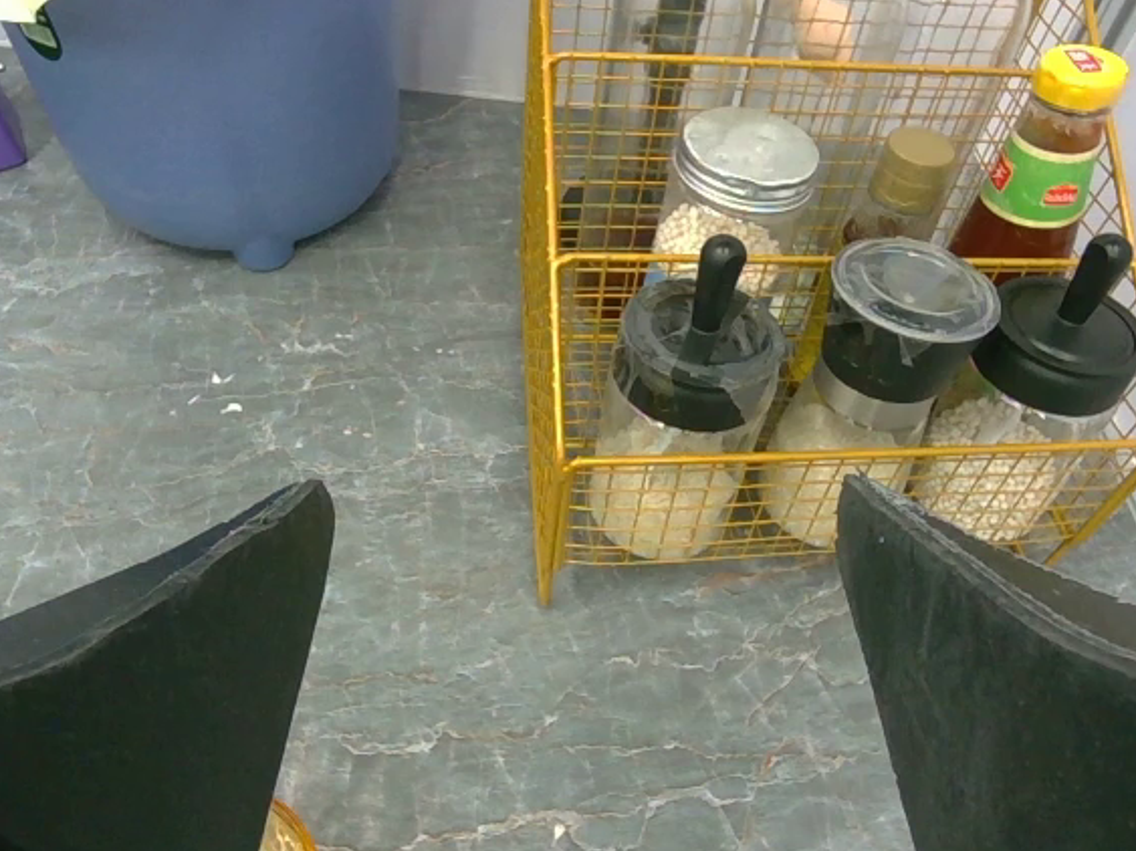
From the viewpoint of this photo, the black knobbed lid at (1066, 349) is 34.3 cm away.
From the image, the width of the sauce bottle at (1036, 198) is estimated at 3.7 cm.
